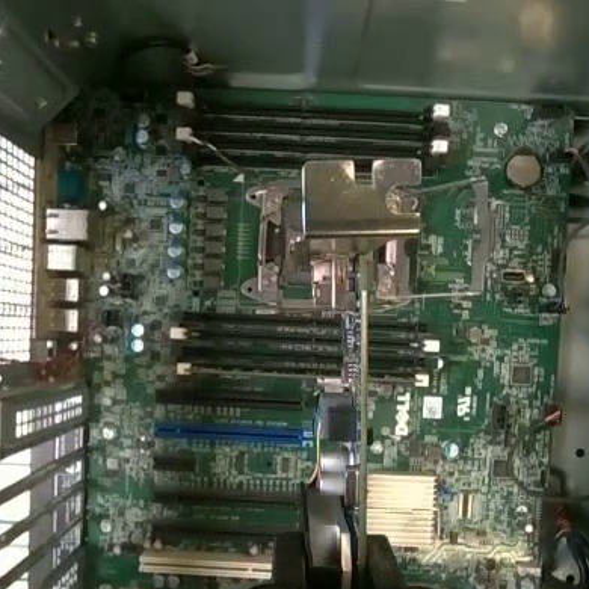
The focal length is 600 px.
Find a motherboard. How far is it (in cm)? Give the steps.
Location: (233, 302)
Edges: (84, 344), (557, 358)
Apparent span = √((557 − 84)² + (358 − 344)²) = 473 px
True span ≈ 28.5 cm
Distance from the camera = focal length × true span ÷ apparent span = 600 × 28.5 ÷ 473 = 36.2 cm
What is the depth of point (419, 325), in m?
0.346
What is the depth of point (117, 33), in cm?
29.9
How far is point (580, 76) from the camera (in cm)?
31.6
